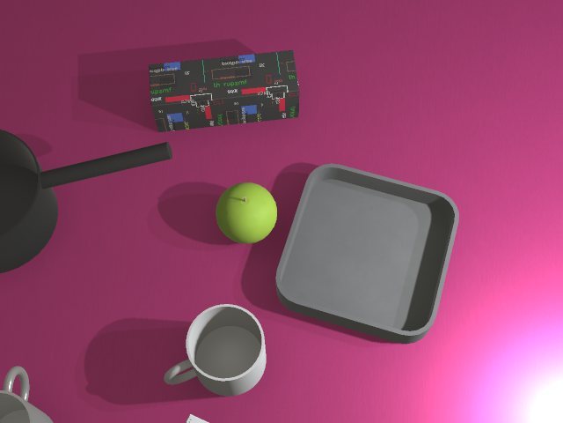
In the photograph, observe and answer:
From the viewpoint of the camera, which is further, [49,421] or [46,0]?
[46,0]

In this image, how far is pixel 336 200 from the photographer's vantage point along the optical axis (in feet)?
3.521

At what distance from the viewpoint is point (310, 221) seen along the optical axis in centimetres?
106.0

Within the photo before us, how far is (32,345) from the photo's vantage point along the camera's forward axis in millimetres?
995

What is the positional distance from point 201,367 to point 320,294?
6.96 inches

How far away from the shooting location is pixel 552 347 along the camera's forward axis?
990mm

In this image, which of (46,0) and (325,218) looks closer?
(325,218)

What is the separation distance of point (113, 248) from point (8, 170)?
19.2 centimetres

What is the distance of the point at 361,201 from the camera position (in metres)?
1.073

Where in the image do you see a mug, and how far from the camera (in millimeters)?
[12,404], 930 millimeters

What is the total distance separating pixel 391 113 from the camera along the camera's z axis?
3.720ft

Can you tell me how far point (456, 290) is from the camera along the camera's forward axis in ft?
3.354

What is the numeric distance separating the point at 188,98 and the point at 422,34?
379 millimetres

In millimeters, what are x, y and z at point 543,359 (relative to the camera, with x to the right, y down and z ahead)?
(326, 184, 984)

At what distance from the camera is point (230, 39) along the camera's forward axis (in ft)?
3.902

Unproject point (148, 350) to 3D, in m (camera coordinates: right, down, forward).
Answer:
(-0.168, 0.174, 0.992)

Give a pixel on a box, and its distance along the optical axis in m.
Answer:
(224, 91), 1.068 m

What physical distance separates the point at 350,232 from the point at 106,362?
0.356 metres

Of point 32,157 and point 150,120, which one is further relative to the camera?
point 150,120
